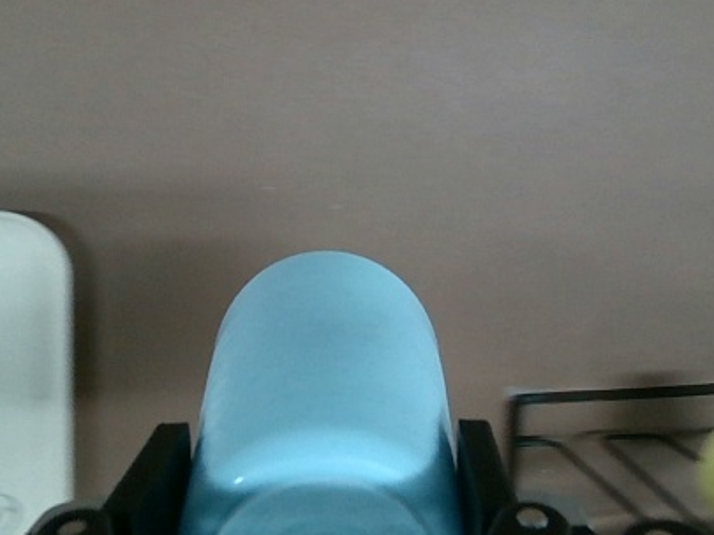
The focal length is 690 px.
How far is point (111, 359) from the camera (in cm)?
37.5
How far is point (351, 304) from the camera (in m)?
0.176
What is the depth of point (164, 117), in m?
0.367
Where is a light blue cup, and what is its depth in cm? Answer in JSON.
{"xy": [323, 504], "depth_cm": 12.1}
